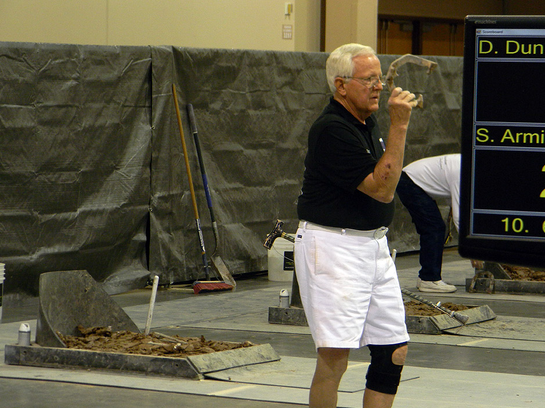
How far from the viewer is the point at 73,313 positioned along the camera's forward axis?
44.2ft

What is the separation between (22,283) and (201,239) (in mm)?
3369

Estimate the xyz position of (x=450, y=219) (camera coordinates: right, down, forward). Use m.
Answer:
(1.81, 0.16, 19.98)

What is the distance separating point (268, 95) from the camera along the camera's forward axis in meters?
22.9

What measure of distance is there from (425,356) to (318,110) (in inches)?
426

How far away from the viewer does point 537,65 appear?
14.2 feet

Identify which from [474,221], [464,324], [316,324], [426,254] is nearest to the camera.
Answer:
[474,221]

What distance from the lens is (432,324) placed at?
15600mm

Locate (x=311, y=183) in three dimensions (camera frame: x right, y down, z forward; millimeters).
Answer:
(173, -92, 8719)

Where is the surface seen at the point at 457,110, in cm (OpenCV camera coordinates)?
(277, -140, 2947)

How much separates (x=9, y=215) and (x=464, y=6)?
1186 inches

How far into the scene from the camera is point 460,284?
22.0m

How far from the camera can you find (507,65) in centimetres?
441

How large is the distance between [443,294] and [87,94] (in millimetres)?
4233

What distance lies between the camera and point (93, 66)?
747 inches

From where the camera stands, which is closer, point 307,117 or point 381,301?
point 381,301

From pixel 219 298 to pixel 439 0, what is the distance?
87.3 ft

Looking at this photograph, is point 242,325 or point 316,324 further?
point 242,325

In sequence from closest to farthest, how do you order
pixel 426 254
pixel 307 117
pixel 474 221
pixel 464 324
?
1. pixel 474 221
2. pixel 464 324
3. pixel 426 254
4. pixel 307 117

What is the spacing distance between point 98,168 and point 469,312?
440 cm

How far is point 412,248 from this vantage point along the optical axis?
27858mm

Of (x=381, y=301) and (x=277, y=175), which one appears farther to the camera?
(x=277, y=175)

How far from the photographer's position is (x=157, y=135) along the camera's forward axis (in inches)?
802
